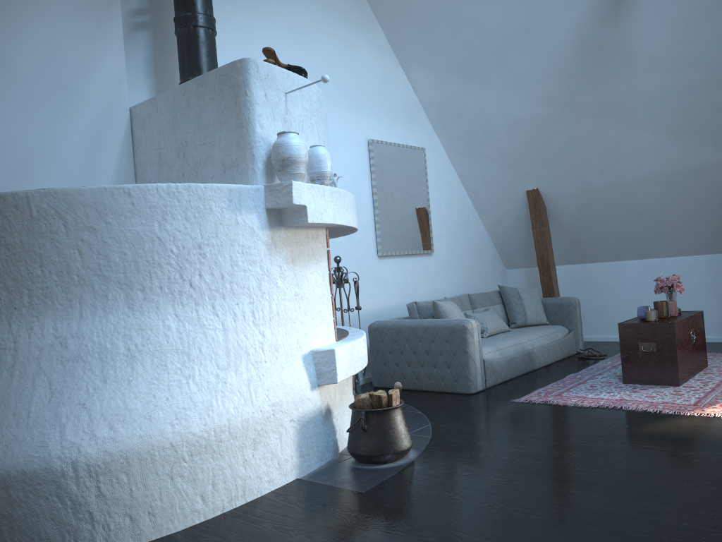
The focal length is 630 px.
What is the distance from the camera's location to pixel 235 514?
9.54 feet

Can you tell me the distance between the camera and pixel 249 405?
10.3 ft

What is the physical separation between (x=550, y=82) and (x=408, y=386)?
330cm

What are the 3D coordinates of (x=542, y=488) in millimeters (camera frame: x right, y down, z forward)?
(844, 1012, 2908)

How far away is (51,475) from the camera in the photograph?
2523mm

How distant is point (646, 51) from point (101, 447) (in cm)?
541

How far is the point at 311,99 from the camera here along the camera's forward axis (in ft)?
12.9

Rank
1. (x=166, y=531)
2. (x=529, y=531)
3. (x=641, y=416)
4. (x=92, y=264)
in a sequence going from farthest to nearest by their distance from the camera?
(x=641, y=416), (x=92, y=264), (x=166, y=531), (x=529, y=531)

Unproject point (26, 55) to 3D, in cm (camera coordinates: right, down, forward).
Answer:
(-198, -128, 370)

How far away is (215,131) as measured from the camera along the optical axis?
3606 mm

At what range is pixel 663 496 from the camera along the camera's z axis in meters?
2.70

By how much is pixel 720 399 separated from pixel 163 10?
15.8 feet

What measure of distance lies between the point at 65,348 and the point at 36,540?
80 centimetres

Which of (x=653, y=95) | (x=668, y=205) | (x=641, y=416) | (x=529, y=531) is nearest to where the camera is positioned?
(x=529, y=531)

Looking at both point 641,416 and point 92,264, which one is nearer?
point 92,264

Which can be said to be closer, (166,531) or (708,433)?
(166,531)

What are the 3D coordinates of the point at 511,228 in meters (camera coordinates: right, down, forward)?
(1.88, -0.53, 7.81)

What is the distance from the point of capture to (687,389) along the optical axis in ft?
15.3

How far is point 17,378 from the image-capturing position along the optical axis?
109 inches

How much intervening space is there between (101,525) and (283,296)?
1427 mm

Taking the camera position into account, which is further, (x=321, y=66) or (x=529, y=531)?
(x=321, y=66)

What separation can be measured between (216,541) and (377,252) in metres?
4.02

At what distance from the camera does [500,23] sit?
19.7 ft
